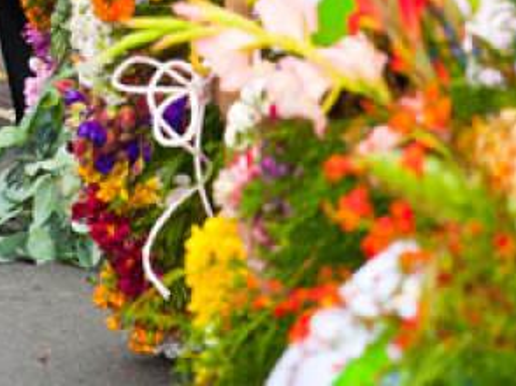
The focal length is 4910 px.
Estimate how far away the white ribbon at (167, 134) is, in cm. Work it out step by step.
Edges: (127, 55), (170, 296)
Real size: about 31.4 cm
Size in the image = sqrt((170 - 127)^2 + (296 - 55)^2) = 245 px
Distance from the camera = focal length * real size / size in the image = 4910 * 31.4 / 245 = 629.3 cm
